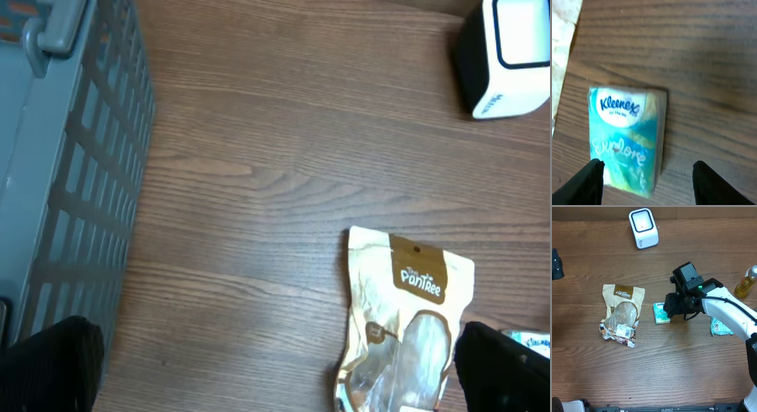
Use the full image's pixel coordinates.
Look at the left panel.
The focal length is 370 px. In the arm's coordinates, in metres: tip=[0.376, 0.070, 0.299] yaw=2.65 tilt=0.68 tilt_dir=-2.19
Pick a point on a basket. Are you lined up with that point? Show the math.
Basket: pixel (23, 172)
Going straight down, the gripper lands at: (245, 301)
Error right in the picture ≈ -0.098 m
Error up in the picture ≈ 0.058 m
Picture right, in the arm's axes = (cos(yaw), sin(yaw)) = (cos(2.65), sin(2.65)) = (-0.882, 0.472)
Picture up, in the arm's axes = (-sin(yaw), cos(yaw)) = (-0.472, -0.882)
Move = error right · picture right + error up · picture up = -0.098 · (-0.882, 0.472) + 0.058 · (-0.472, -0.882) = (0.059, -0.097) m
New position = tip + move = (0.376, 0.070) + (0.059, -0.097) = (0.435, -0.027) m
Length of the move = √(0.059² + (-0.097)²) = 0.114 m
Lined up (within 0.02 m)? 0.114 ≥ 0.02, so no
